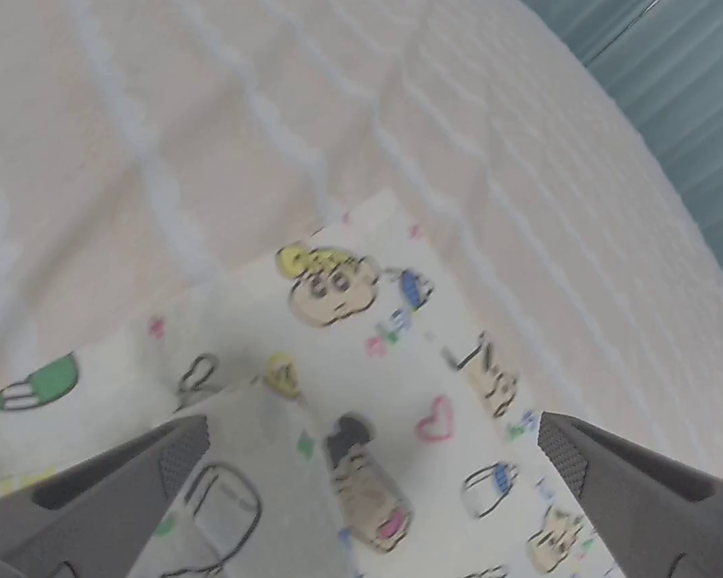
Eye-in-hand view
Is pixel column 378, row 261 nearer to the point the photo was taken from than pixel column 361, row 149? Yes
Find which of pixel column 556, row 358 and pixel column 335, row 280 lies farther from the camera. pixel column 556, row 358
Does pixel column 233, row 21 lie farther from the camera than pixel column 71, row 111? Yes
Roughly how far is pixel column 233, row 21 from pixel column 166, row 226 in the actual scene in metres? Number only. 0.182
